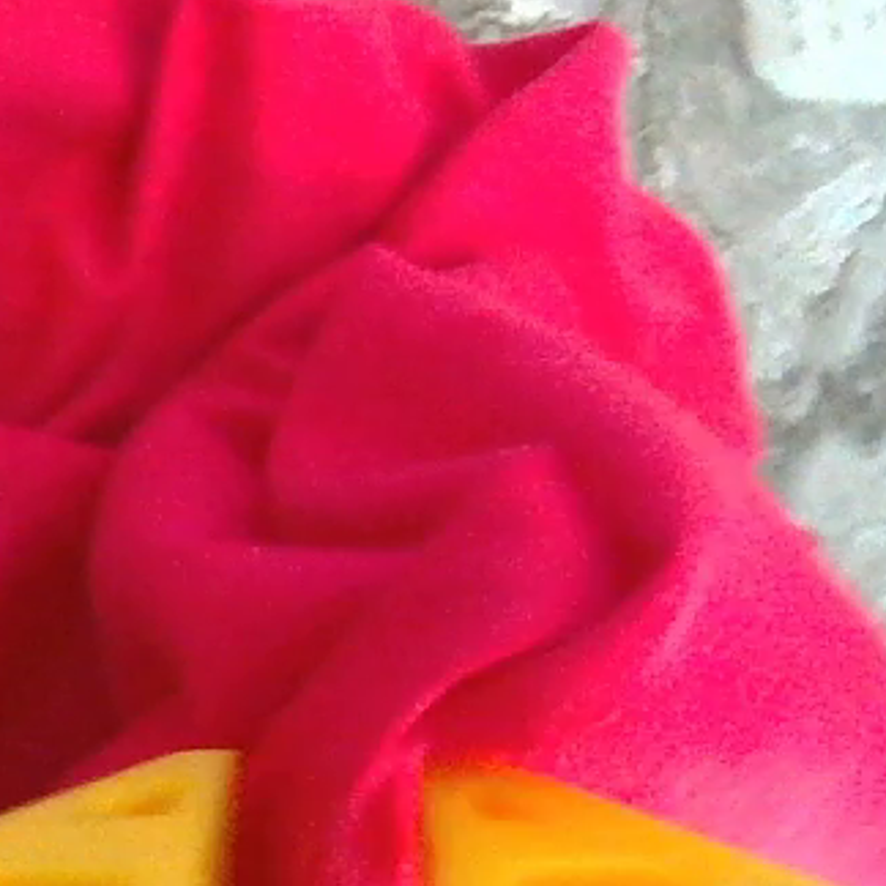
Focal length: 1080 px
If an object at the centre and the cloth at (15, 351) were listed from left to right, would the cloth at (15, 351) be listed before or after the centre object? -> before
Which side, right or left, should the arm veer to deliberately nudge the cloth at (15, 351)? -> left
